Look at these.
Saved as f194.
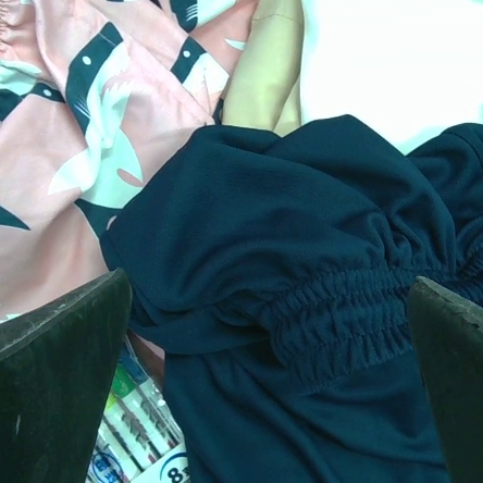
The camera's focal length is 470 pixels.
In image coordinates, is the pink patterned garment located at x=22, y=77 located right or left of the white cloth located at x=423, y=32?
left
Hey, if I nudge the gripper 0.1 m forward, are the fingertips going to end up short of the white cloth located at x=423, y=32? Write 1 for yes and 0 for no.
1
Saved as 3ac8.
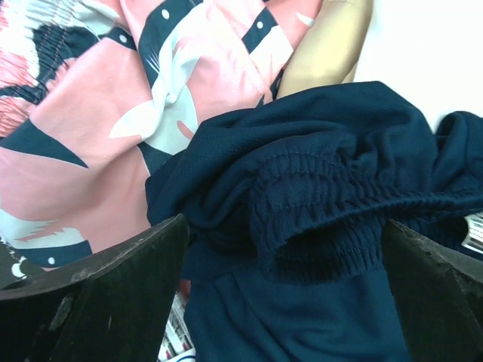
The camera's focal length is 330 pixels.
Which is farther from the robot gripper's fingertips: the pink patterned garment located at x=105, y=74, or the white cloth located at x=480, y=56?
the white cloth
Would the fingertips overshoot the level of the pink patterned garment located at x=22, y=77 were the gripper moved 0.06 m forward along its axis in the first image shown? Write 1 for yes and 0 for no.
0
